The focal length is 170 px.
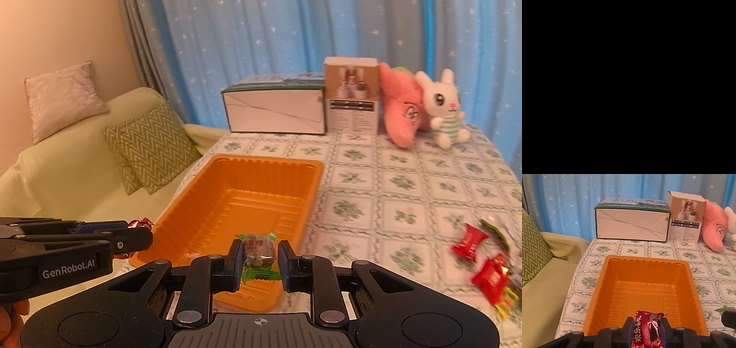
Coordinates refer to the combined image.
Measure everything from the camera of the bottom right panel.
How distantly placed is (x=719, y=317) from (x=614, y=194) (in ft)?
2.821

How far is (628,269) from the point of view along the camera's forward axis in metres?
0.445

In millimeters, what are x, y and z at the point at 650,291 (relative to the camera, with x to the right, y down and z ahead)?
(54, 79, 428)

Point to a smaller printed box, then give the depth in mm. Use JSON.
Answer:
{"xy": [685, 220], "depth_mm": 614}

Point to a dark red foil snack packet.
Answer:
[647, 332]

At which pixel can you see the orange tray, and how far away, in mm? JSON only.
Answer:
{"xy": [607, 282], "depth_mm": 388}

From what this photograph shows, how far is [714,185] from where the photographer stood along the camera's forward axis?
2.282 feet

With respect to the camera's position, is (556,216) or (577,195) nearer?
(577,195)

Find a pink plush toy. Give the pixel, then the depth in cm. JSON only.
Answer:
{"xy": [714, 230], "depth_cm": 61.5}

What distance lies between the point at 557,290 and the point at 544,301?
0.103 meters

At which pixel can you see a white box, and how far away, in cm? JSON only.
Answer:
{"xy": [632, 224], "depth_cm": 62.3}

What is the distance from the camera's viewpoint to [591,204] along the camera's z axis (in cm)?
105.3

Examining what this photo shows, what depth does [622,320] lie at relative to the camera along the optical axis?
0.353m

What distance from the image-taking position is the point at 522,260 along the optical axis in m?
0.935

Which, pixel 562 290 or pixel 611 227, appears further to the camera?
pixel 562 290

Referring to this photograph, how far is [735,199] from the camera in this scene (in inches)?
27.59

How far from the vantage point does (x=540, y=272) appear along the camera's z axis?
1029 millimetres

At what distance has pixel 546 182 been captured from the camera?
1.046m

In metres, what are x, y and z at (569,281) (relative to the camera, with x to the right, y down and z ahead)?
(-0.363, 0.115, 0.985)

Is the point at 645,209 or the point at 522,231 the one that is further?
the point at 522,231

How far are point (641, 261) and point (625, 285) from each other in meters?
0.075

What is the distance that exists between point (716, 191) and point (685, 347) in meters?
0.847
